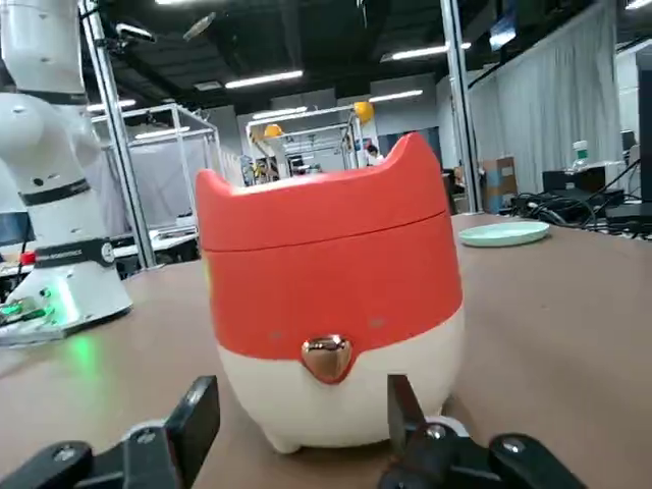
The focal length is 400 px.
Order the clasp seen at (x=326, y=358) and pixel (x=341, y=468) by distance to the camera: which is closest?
The clasp seen at (x=326, y=358).
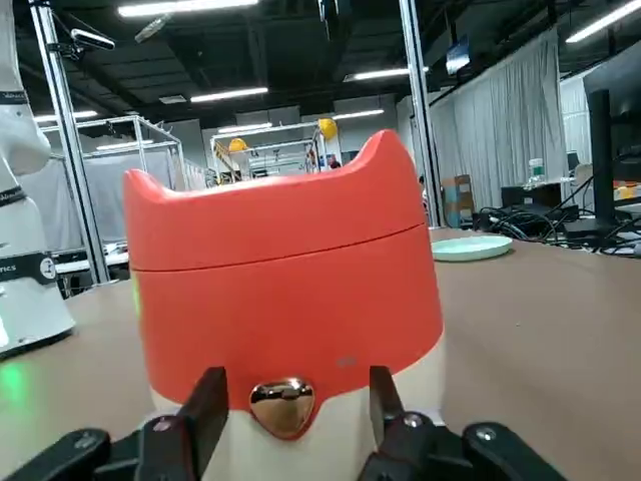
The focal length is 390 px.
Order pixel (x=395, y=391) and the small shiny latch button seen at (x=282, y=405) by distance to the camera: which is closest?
Pixel (x=395, y=391).
